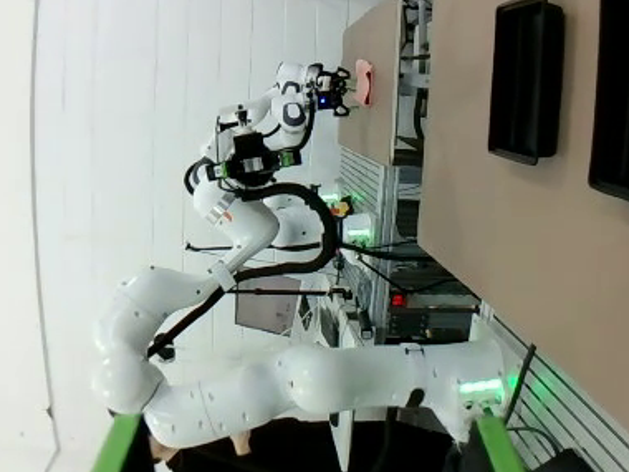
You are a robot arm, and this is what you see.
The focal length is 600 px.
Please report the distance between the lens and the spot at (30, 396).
370.2cm
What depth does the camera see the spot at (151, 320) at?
99.8cm
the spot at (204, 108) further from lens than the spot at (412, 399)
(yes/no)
Yes
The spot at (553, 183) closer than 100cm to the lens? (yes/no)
Yes
